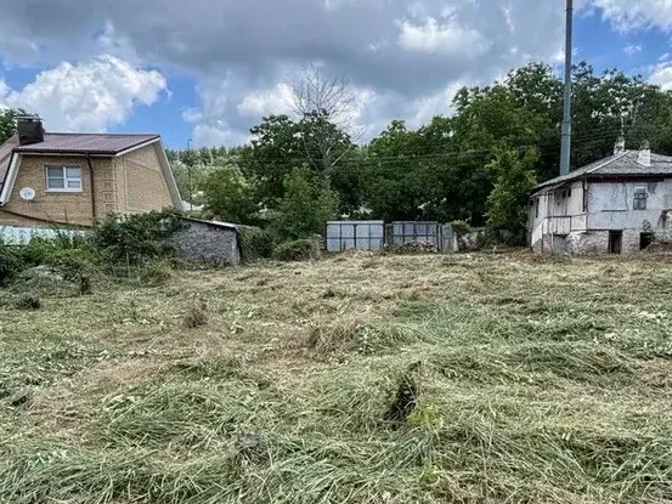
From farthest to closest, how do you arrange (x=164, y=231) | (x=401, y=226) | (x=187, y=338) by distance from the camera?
(x=401, y=226) > (x=164, y=231) > (x=187, y=338)

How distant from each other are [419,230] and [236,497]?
26447 millimetres

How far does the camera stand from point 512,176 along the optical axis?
26.7m

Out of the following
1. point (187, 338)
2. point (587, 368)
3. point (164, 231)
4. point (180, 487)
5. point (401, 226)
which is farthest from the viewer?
point (401, 226)

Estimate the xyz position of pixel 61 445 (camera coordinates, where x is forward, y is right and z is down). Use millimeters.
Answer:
(3411, -1725, 1247)

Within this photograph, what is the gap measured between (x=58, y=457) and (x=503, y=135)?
97.2 feet

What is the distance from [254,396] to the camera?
4.19m

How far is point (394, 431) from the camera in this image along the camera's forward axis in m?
3.27

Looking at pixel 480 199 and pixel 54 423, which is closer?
pixel 54 423

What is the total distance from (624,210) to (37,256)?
20320 millimetres

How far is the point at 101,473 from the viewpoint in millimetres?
2987

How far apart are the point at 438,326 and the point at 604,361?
236 cm

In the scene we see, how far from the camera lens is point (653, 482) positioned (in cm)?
243

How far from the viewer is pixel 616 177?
20048 millimetres

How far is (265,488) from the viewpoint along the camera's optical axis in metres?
2.70

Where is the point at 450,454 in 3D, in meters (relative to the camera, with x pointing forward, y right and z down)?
(2.83, 0.67, 1.17)

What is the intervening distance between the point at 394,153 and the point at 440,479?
31.2 meters

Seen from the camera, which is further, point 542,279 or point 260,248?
point 260,248

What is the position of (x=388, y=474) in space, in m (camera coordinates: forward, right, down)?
(2.69, 0.29, 1.21)

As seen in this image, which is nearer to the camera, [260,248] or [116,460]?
[116,460]

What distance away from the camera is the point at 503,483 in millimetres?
2491

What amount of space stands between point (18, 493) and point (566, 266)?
14.8 metres

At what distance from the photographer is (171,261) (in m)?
18.3
